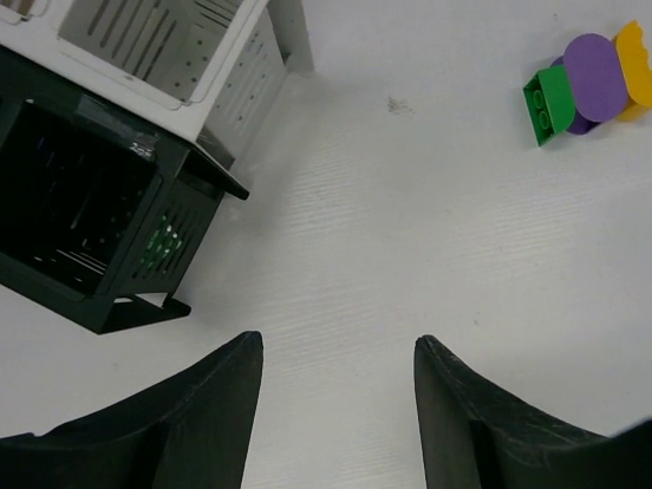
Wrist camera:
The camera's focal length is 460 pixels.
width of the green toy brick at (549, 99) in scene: 34 mm
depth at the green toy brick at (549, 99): 321 mm
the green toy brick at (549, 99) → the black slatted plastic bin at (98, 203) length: 329 mm
